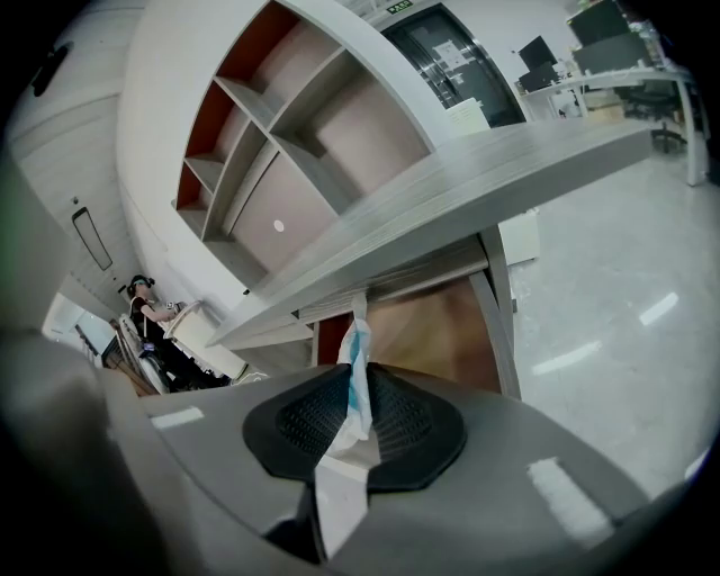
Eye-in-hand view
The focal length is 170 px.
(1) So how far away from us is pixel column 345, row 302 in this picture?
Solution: 164 mm.
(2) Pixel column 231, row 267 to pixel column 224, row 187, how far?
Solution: 384 mm.
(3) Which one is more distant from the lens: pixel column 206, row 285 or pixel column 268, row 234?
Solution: Pixel column 206, row 285.
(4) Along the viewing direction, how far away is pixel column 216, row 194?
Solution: 420 mm.
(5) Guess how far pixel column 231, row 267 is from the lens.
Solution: 677 mm.
